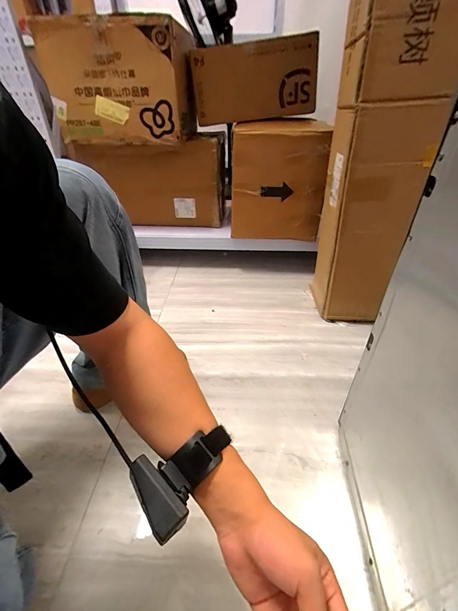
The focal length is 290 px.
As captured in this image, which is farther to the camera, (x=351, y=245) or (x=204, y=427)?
(x=351, y=245)

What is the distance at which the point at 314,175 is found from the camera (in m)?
0.899

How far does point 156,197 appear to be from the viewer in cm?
111.1

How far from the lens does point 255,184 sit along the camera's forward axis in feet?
3.088

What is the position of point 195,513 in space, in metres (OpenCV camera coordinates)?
(-0.054, 0.343, 0.479)

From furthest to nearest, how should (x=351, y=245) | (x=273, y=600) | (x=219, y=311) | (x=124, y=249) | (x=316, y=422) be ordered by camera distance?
1. (x=219, y=311)
2. (x=351, y=245)
3. (x=316, y=422)
4. (x=124, y=249)
5. (x=273, y=600)

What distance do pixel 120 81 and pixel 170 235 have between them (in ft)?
1.611

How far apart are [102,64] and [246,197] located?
0.540 metres

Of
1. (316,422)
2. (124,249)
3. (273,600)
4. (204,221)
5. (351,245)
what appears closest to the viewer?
(273,600)

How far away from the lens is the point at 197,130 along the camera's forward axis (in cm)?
120.2

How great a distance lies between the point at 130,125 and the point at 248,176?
15.38 inches

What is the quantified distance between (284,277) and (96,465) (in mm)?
847

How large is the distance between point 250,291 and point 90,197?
693 mm

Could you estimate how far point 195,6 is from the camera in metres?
1.711

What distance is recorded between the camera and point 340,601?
233 mm

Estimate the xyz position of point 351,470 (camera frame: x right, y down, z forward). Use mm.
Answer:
(216, 290, 510)

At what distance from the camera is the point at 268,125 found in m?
0.922

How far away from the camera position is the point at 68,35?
772 millimetres

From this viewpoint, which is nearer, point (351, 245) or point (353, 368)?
point (353, 368)

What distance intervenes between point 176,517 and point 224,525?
42 millimetres

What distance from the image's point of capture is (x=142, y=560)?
436 millimetres

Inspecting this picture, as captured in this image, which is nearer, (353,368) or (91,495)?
(91,495)

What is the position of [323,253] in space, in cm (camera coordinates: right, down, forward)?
(34.6, -18.9, 106.1)
